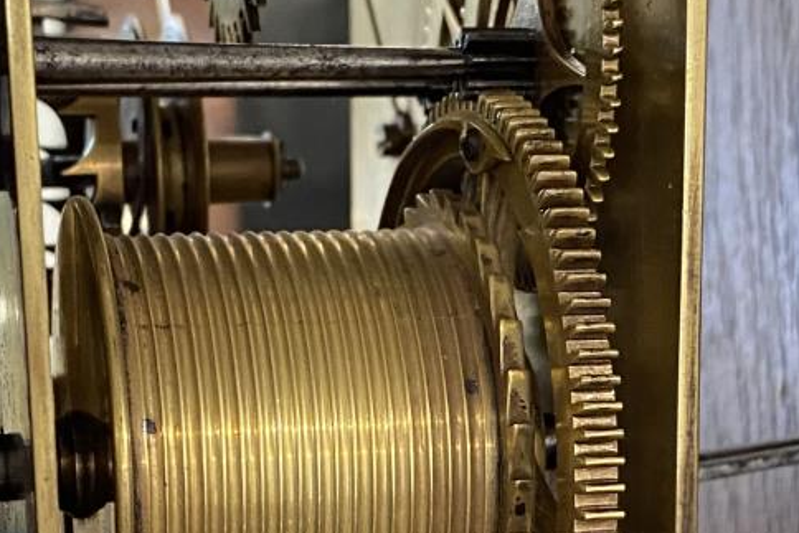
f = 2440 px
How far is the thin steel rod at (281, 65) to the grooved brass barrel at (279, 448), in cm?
4 centimetres.
